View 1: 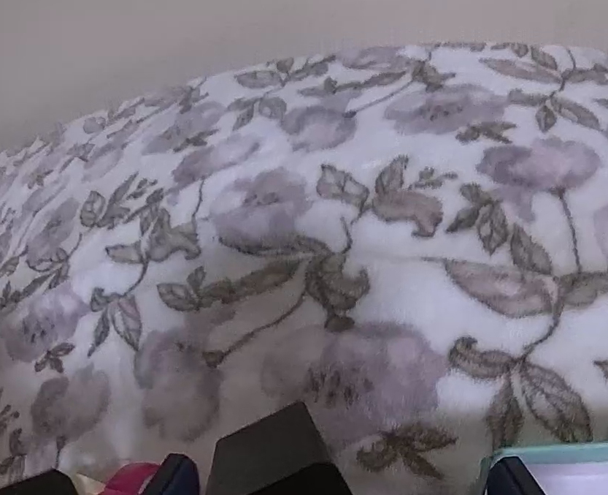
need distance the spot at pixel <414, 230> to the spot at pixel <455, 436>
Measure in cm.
9.8 cm

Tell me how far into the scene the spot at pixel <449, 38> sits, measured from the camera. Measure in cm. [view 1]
32.9 cm

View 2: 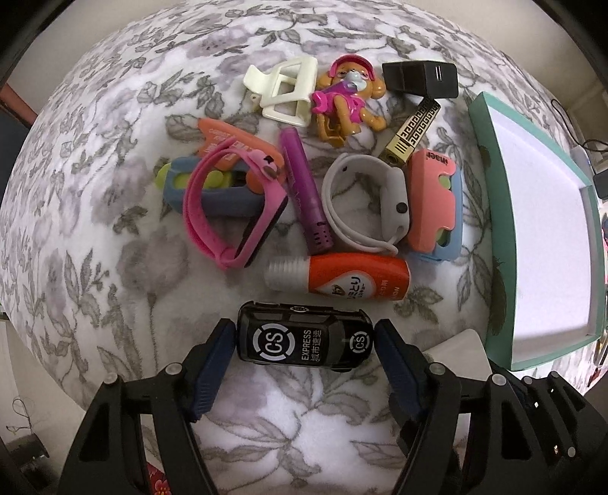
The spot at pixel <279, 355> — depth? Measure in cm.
10.0 cm

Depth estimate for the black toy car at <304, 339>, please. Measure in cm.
10.0 cm

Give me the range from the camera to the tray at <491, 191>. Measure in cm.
13.2 cm

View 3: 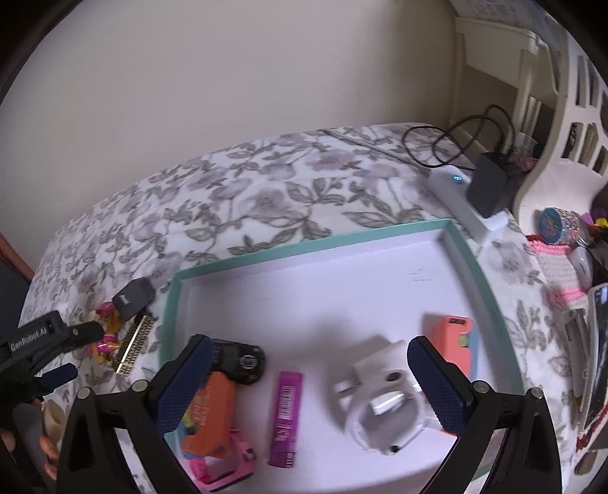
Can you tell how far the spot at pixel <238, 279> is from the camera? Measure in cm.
22.6 cm

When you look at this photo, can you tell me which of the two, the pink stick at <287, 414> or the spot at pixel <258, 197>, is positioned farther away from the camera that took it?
the spot at pixel <258, 197>

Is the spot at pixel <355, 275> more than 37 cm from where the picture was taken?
nope

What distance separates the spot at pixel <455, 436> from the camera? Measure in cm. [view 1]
14.0 cm

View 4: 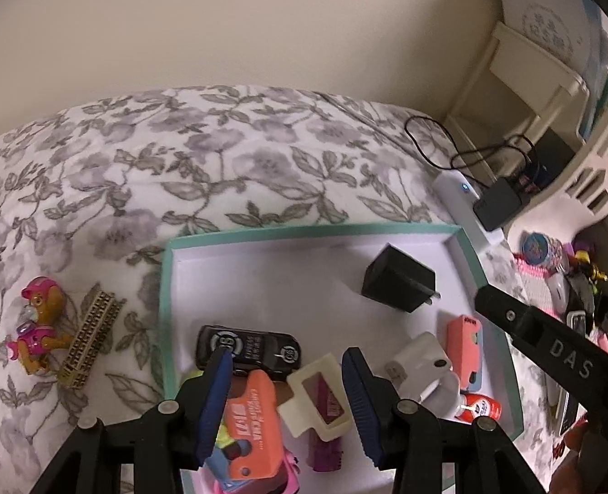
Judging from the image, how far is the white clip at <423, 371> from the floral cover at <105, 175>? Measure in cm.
34.6 cm

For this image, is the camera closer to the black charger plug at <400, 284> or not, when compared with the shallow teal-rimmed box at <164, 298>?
nope

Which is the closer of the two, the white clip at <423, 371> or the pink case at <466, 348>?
the white clip

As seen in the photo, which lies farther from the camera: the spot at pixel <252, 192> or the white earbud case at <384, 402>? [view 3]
the spot at pixel <252, 192>

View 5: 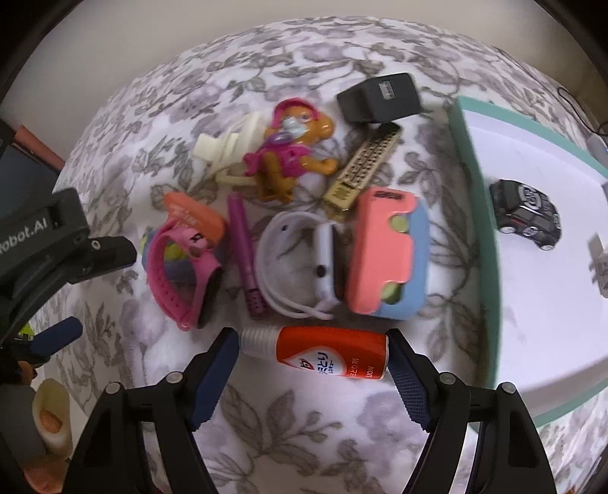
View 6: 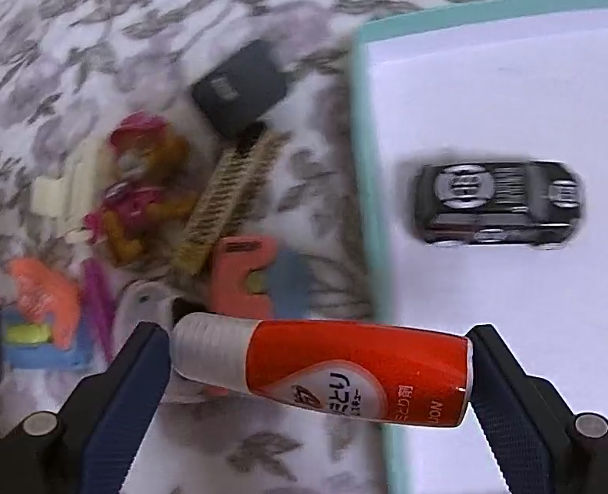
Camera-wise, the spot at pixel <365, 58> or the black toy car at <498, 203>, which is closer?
the black toy car at <498, 203>

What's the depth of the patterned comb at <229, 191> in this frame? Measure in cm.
21.0 cm

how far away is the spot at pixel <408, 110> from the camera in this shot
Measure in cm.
21.0 cm

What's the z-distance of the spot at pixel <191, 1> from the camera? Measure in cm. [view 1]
37.1 cm

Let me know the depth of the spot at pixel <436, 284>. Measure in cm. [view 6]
18.7 cm

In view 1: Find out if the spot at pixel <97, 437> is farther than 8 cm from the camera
yep

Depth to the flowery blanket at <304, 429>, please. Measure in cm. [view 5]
11.2 cm

